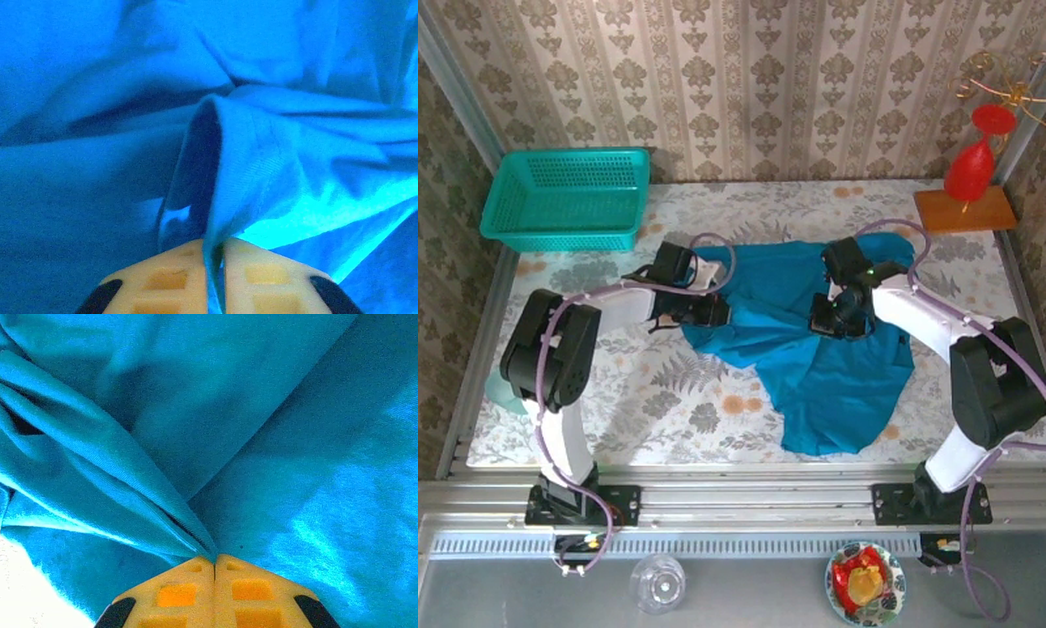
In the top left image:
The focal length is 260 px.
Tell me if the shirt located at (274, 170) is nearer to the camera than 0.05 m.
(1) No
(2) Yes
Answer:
1
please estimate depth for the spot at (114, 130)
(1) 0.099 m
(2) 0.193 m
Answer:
1
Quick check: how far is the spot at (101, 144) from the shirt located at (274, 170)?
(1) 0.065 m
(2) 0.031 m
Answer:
1
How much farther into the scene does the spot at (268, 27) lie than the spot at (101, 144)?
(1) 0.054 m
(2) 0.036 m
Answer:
1
